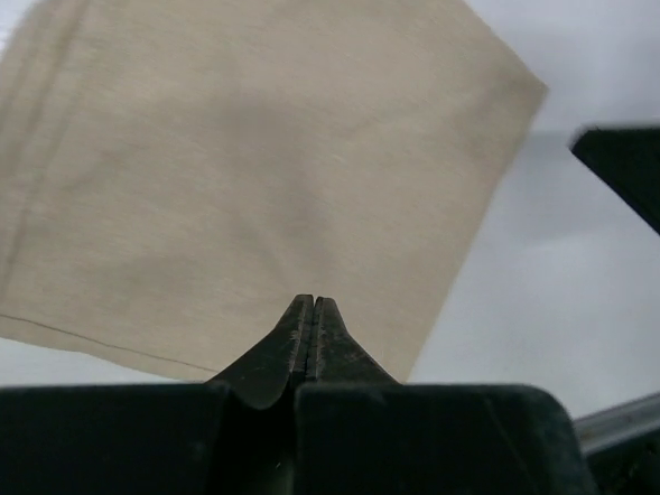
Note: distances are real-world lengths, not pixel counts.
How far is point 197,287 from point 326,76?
0.428 feet

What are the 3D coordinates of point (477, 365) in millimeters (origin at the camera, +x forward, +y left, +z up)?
(333, -114, -91)

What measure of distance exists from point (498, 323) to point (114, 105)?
0.288 meters

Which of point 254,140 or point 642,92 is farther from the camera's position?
point 642,92

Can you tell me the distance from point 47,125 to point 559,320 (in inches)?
14.68

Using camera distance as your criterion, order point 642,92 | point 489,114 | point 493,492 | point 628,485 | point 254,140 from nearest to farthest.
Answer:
point 493,492 < point 254,140 < point 489,114 < point 642,92 < point 628,485

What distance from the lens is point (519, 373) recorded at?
355 mm

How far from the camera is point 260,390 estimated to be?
2.81 inches

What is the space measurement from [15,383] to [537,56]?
13.85 inches

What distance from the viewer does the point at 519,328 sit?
34.1cm

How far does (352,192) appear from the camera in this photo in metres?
0.252

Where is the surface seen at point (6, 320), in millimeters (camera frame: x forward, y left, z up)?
(203, 152, -34)

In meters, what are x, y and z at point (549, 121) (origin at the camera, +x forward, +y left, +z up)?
(0.300, -0.151, 0.087)

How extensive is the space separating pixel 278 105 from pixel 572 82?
0.210m

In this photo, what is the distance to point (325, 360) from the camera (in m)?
0.089

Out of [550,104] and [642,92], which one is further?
[642,92]

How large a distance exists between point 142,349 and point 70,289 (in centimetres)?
4.8

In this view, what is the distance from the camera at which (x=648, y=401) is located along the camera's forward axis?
446 millimetres

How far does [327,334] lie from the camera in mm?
105

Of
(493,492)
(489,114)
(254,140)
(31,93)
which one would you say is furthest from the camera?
(489,114)

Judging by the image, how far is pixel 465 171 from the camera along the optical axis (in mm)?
281

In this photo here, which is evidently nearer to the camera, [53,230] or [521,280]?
[53,230]

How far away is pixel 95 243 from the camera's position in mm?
210
